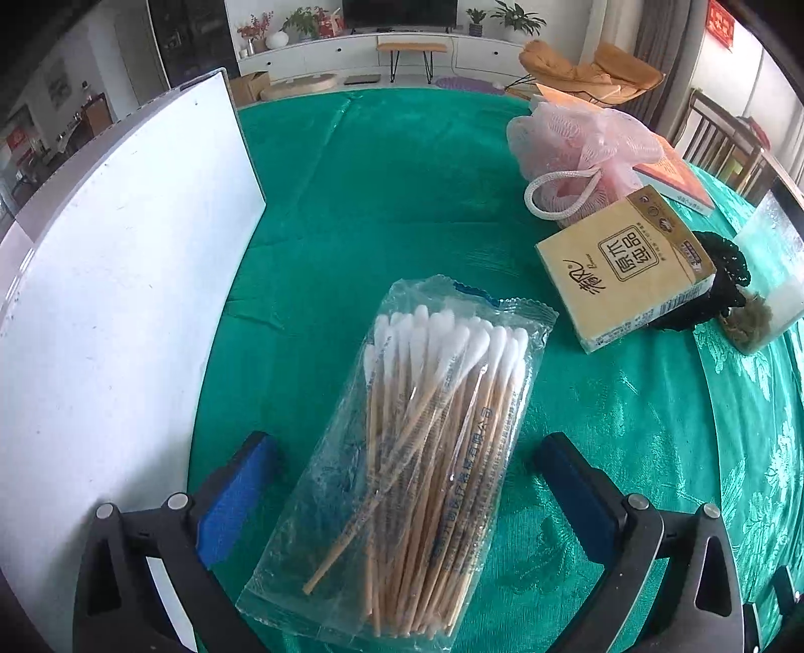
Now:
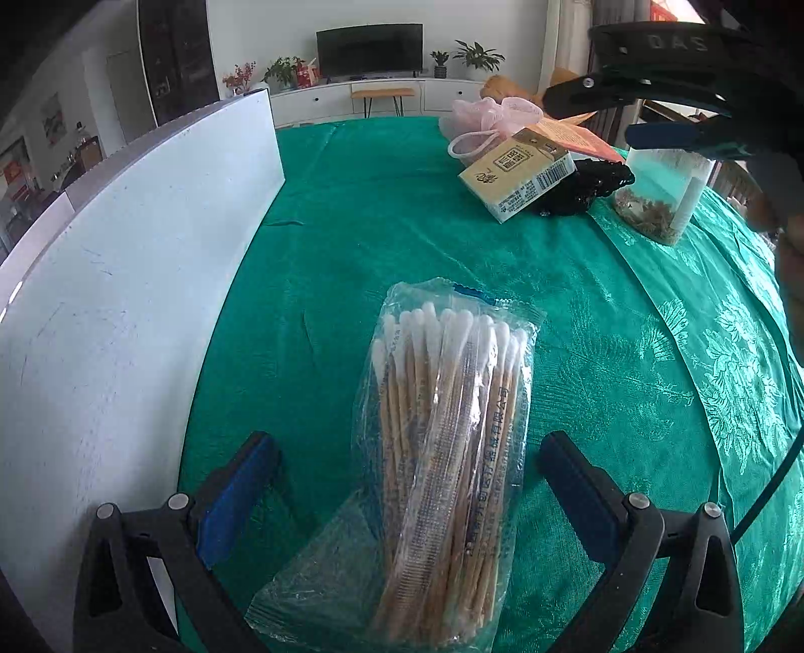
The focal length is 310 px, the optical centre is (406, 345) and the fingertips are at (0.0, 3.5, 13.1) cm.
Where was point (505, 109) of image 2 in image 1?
[619, 140]
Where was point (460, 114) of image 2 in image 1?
[548, 134]
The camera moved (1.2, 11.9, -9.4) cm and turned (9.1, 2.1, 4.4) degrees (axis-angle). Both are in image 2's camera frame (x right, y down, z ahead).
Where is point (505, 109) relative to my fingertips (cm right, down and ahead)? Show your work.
In image 1: (619, 140)
Lens distortion: too large to triangulate
Depth ≈ 19.8 cm
Right of the camera ≈ 8.4 cm
Down from the camera ≈ -20.2 cm
Offset = (right, down, depth) − fingertips = (8.4, -20.2, 19.8) − (0.0, 3.5, 13.1) = (8.4, -23.7, 6.7) cm
Between the fingers? no
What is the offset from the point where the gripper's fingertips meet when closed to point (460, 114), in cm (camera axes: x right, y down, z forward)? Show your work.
In image 1: (548, 134)
Lens distortion: too large to triangulate
Depth ≈ 20.5 cm
Right of the camera ≈ 4.5 cm
Down from the camera ≈ -19.5 cm
Offset = (right, down, depth) − fingertips = (4.5, -19.5, 20.5) − (0.0, 3.5, 13.1) = (4.5, -23.0, 7.4) cm
Between the fingers? no
